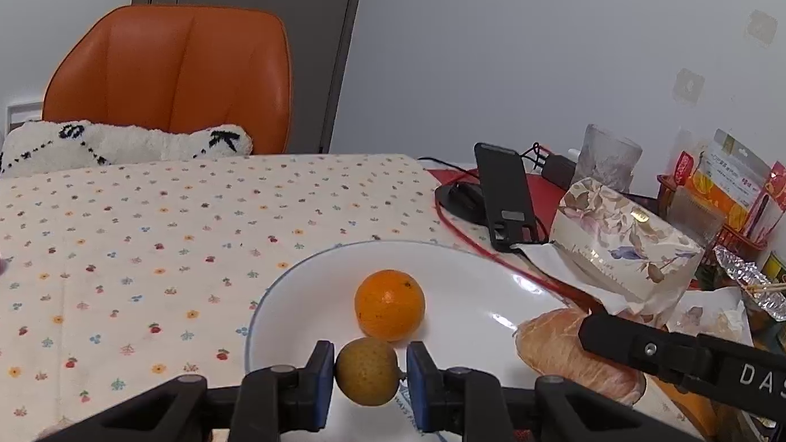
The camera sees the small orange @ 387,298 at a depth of 9.1 in.
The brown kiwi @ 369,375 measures 0.9 in across.
